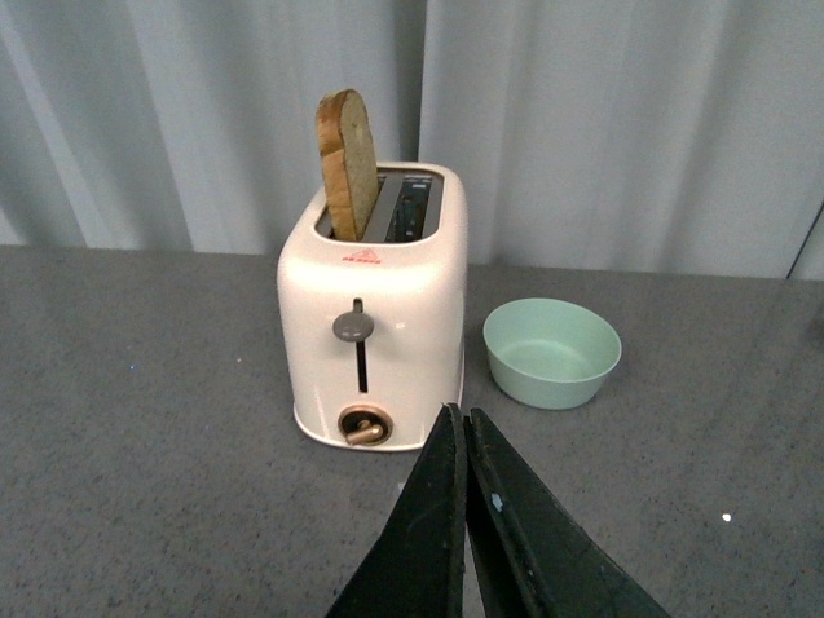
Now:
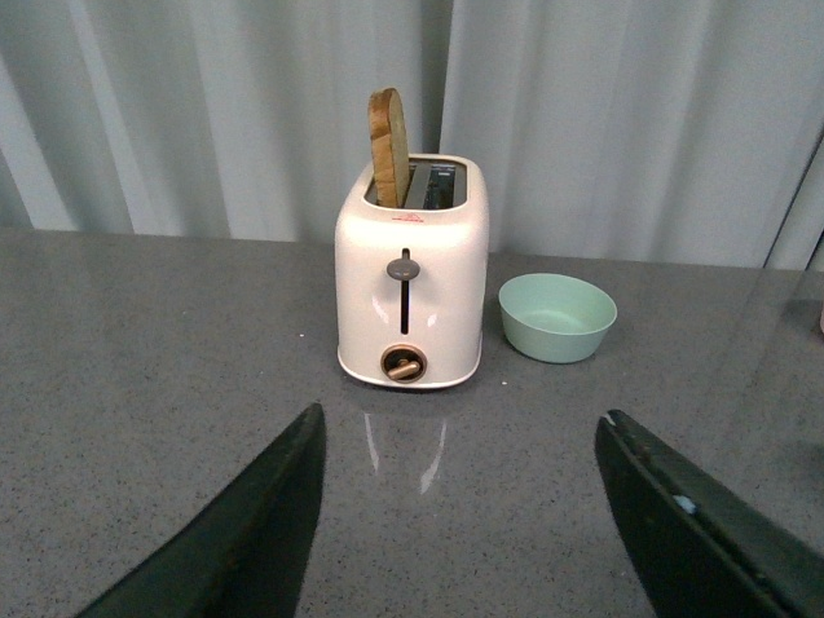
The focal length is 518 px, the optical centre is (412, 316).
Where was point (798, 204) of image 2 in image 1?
out of view
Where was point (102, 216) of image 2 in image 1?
[51, 228]
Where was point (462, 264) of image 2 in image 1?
[429, 311]
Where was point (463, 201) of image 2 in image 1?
[434, 228]
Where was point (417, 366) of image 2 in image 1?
[379, 430]
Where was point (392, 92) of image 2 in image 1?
[349, 95]
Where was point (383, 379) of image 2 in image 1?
[343, 442]
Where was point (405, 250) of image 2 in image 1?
[357, 300]
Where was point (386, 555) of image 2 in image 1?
out of view
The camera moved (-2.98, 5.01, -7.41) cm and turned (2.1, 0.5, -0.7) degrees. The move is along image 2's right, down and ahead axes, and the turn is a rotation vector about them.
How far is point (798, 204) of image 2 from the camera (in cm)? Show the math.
Match in image 1: out of view, so can't triangulate
Depth ≈ 67.5 cm
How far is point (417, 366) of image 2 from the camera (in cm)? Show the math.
Match in image 1: (379, 430)
Lens distortion: small
With the camera's turn undone = (379, 430) rotated by (-2.1, -0.5, 0.7) degrees = (373, 450)
Disparity in y = 450 − 366 = 84 px
Pixels from centre = 450 − 316 = 134 px
Depth = (focal length × move down − pixels from centre × move ahead) / disparity = (518 × 5.01 − 134 × (-7.41)) / 84 = (2595.18 − (-992.94)) / 84 = 3588.12 / 84 = 42.7 cm
